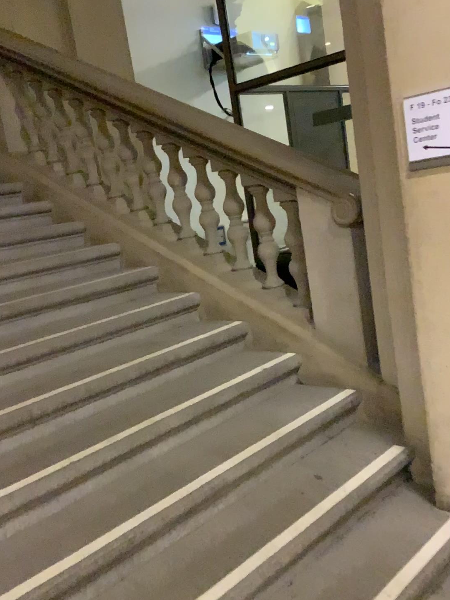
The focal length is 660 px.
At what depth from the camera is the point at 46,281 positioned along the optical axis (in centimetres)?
357

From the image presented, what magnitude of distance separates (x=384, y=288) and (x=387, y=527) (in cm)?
89

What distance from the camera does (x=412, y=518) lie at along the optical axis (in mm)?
2459

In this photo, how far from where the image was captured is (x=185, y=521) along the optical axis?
231 cm

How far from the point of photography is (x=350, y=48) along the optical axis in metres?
2.53

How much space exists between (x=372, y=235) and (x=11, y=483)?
65.1 inches

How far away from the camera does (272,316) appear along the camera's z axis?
11.1 ft

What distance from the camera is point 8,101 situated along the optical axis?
4667 millimetres

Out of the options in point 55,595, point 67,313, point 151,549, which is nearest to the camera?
point 55,595

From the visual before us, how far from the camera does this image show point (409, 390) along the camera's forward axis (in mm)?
2558

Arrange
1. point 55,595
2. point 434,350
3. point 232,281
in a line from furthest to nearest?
point 232,281 → point 434,350 → point 55,595

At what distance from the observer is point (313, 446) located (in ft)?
9.27

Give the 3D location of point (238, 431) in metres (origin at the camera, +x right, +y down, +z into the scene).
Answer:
(0.06, 0.55, 2.77)

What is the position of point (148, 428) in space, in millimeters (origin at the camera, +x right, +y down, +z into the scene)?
(-307, 514, 2629)

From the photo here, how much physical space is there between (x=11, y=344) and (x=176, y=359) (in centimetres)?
77

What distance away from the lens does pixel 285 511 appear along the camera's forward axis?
2364 mm

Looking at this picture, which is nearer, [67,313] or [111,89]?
[67,313]

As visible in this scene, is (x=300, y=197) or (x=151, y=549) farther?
(x=300, y=197)

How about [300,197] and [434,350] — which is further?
[300,197]

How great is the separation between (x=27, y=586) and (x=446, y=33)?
6.83 feet

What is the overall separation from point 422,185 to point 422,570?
130 cm

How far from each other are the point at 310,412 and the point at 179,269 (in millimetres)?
1306

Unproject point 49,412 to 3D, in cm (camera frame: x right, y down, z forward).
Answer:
(-70, 45, 262)
